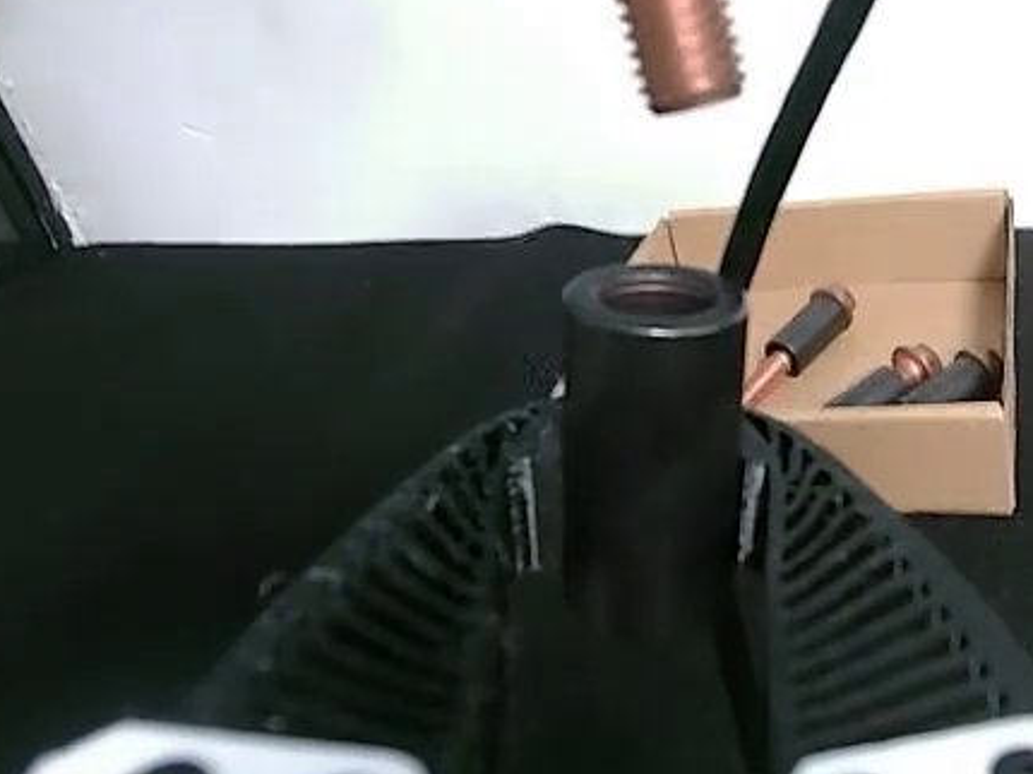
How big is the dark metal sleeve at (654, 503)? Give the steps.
Real size: about 3.9 cm
Opposite edges: (654, 268), (654, 638)
Apparent size = 638 - 268 = 370 px
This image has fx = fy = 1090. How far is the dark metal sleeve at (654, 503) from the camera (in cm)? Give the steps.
Depth = focal length * real size / apparent size = 1090 * 3.9 / 370 = 11.5 cm
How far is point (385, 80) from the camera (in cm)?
57.4
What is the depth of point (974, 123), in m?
0.485
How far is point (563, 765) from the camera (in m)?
0.306
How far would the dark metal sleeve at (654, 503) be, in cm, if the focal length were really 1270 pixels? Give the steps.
Depth = focal length * real size / apparent size = 1270 * 3.9 / 370 = 13.4 cm
